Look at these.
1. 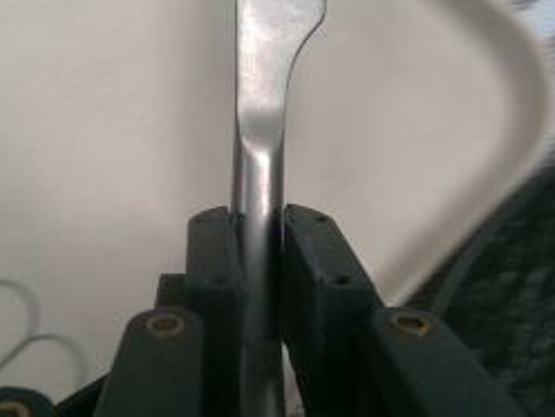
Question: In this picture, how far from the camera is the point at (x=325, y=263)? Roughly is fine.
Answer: 8 cm

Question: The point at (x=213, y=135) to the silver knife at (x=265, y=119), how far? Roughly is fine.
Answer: 5 cm

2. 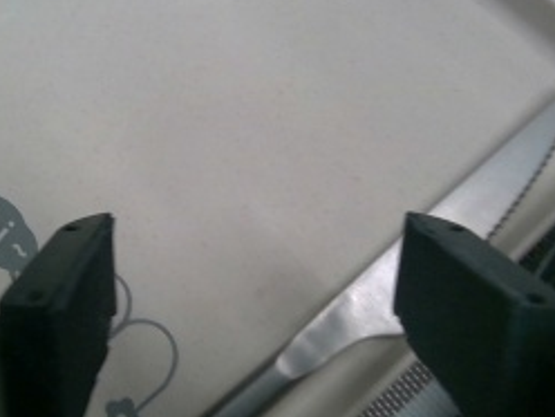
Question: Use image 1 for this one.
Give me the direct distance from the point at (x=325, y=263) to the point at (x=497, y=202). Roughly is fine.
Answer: 8 cm

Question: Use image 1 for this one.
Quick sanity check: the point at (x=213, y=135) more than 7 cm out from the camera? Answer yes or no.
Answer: Yes

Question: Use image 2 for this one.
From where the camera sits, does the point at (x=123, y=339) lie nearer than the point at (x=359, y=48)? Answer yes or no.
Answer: Yes

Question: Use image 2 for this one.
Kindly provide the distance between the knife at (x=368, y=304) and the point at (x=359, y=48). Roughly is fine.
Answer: 9 cm

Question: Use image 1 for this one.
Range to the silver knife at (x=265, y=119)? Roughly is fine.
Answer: 10 cm

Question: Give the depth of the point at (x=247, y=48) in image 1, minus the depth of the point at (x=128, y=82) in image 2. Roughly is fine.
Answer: -7 cm

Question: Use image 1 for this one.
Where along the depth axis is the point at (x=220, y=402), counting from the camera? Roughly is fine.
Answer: 8 cm

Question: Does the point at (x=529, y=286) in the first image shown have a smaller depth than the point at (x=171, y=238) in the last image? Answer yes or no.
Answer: Yes

